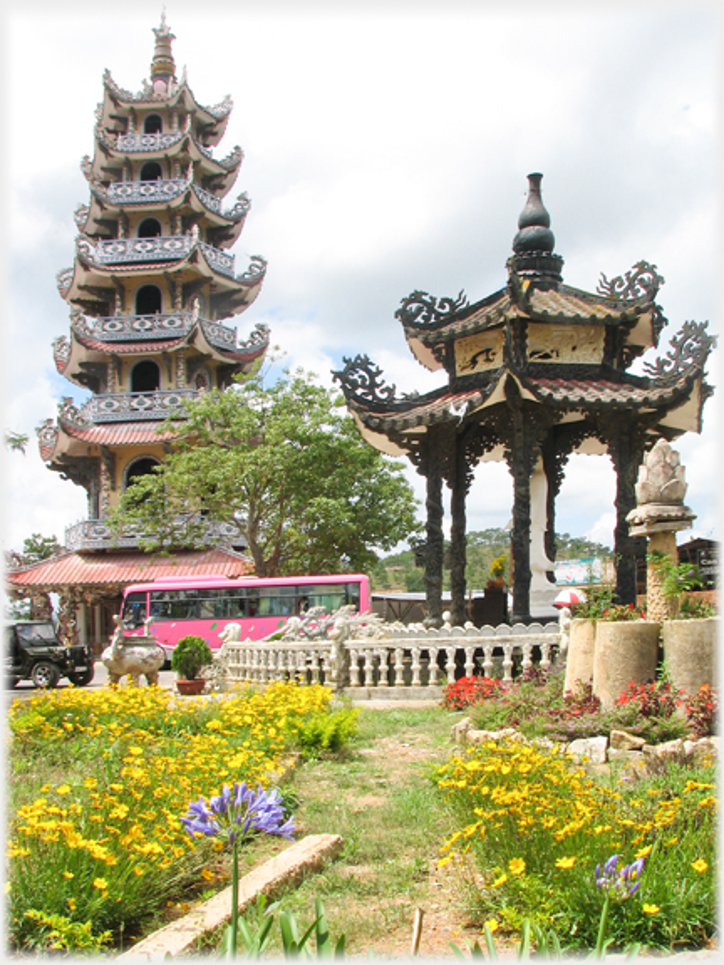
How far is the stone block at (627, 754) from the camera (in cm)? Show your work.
Opposite edges: (607, 754), (641, 758)
Real size: about 29.3 cm
Size in the image = sqrt((641 - 607)^2 + (758 - 754)^2) = 34 px
Focal length: about 850 px
Distance = focal length * real size / size in the image = 850 * 29.3 / 34 = 732.5 cm
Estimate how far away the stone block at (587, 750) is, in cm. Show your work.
Opposite edges: (566, 750), (607, 750)
Real size: about 35.4 cm
Size in the image = 607 - 566 = 41 px
Distance = focal length * real size / size in the image = 850 * 35.4 / 41 = 733.9 cm
